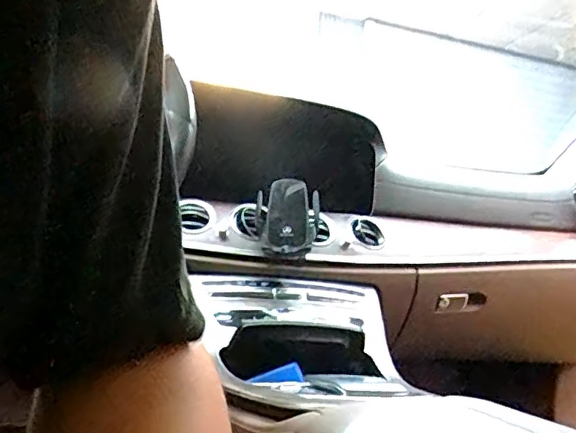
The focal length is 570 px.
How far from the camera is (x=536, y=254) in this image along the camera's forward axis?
1005mm

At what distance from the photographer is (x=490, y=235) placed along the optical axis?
1021mm

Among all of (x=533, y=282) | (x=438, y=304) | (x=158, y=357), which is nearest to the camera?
(x=158, y=357)

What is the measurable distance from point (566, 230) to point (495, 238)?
0.154 m

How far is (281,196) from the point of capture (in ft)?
2.820

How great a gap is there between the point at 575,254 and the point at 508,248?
0.146m

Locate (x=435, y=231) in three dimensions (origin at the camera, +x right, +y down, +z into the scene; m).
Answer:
(0.264, 0.027, 1.028)

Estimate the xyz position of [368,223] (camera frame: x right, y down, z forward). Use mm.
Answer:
(132, 11, 937)

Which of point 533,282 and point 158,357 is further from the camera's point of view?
point 533,282

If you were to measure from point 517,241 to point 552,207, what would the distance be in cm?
10.5

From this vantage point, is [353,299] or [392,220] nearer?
[353,299]

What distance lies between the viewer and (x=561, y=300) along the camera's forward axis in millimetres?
1128

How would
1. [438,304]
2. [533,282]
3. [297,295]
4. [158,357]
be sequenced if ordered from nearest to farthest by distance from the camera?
[158,357], [297,295], [438,304], [533,282]

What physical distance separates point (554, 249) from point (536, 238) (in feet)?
0.116

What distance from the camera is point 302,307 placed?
804 mm

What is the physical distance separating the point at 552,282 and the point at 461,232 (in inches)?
8.95

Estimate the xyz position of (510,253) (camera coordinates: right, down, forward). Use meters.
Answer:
(0.378, 0.063, 0.974)

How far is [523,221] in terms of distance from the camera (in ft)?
3.562

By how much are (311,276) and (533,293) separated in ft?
1.796

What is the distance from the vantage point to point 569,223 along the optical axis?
3.496 ft

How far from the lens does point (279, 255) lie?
2.636ft

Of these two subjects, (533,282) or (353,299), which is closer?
(353,299)

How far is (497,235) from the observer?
102.2 centimetres
